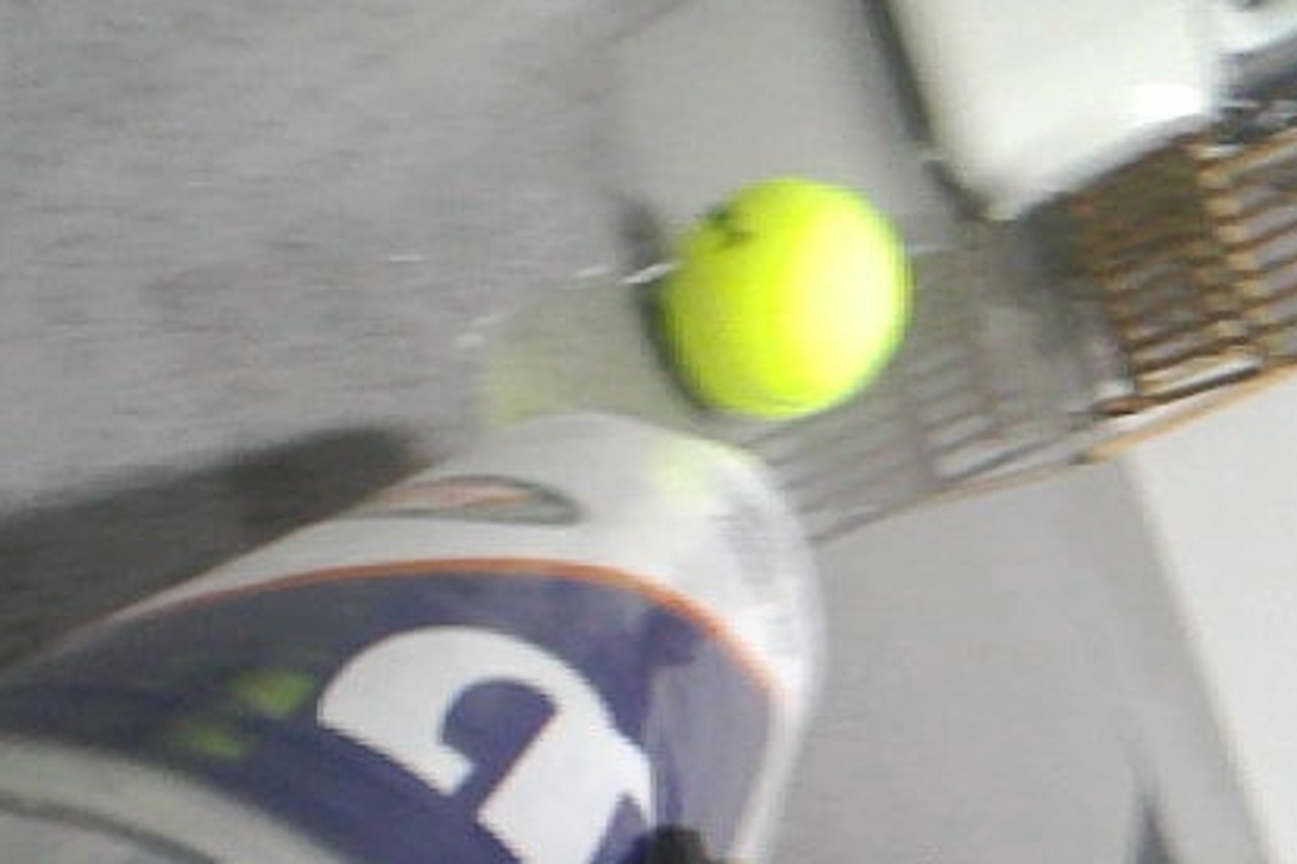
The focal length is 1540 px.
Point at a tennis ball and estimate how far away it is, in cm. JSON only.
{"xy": [789, 284], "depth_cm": 40.4}
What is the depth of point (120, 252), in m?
0.236
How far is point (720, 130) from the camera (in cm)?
54.7
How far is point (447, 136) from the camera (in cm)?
35.0
